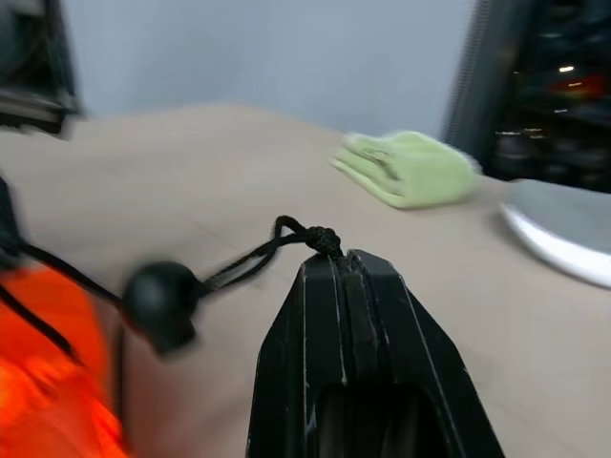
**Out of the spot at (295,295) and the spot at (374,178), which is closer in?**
spot at (295,295)

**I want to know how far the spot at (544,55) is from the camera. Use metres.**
0.868

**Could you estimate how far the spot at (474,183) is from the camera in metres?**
0.417

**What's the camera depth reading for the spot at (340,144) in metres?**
0.602

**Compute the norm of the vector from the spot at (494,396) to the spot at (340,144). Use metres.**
0.459

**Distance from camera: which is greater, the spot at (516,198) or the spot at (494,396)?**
spot at (516,198)

